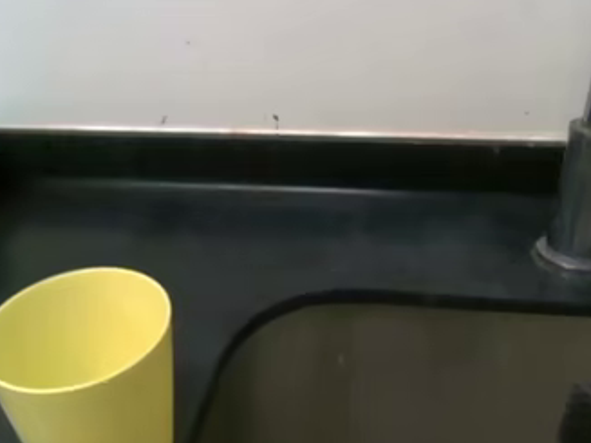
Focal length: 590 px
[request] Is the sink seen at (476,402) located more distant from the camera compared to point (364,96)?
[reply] No
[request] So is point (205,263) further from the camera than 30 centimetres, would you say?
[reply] Yes
